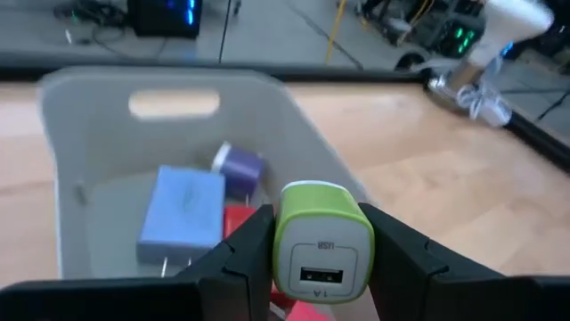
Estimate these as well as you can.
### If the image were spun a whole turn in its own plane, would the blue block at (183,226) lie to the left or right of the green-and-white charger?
left

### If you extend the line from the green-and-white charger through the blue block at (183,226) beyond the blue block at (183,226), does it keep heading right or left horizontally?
left

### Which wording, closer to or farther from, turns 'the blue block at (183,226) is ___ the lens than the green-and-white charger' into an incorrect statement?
closer to

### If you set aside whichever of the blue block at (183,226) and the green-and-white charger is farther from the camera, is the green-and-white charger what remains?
yes

